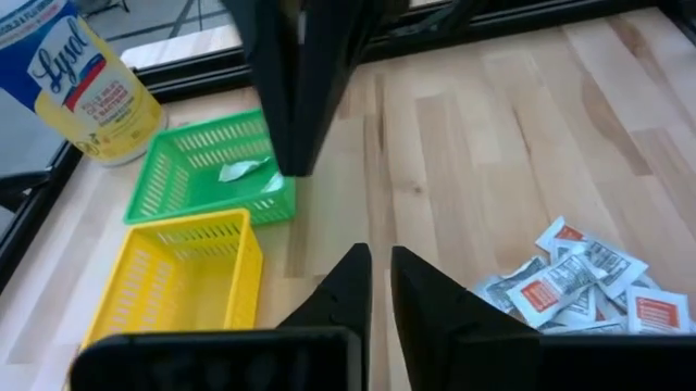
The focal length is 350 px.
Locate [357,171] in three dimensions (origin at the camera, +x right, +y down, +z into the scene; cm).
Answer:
(0.6, -2.8, 35.1)

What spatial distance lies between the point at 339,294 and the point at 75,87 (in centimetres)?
42.2

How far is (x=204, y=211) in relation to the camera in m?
0.292

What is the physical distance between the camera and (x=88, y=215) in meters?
0.403

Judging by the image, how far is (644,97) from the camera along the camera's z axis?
0.323 meters

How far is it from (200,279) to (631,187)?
0.371 m

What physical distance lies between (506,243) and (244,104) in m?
0.351

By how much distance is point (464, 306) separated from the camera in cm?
6.7

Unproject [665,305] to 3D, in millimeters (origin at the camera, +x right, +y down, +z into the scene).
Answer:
(200, 68, 222)

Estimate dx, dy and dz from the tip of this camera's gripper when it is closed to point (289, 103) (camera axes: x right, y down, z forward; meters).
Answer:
(-0.029, -0.049, -0.001)

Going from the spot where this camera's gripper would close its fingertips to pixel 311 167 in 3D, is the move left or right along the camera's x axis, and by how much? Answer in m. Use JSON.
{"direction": "left", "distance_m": 0.023}

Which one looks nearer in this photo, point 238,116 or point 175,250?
point 175,250

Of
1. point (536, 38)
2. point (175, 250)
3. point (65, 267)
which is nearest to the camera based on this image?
point (175, 250)

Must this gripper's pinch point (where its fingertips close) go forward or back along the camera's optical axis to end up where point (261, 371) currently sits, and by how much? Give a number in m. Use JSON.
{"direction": "back", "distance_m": 0.073}

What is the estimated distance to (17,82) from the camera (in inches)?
13.26

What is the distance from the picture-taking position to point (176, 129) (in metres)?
0.362

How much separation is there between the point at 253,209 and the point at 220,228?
0.032m

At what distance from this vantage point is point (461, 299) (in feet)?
0.231

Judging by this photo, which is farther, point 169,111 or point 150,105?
point 169,111

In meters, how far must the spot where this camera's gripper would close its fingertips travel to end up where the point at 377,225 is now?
0.202

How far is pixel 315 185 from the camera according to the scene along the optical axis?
1.155 feet

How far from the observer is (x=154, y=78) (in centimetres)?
52.1

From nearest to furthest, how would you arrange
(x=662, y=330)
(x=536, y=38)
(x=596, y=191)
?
(x=662, y=330), (x=596, y=191), (x=536, y=38)

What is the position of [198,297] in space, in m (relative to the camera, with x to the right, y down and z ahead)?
(-0.134, 0.086, 0.308)

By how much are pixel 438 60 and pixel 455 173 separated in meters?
0.171

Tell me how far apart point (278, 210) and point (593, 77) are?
336 millimetres

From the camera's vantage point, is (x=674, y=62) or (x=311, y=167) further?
(x=674, y=62)
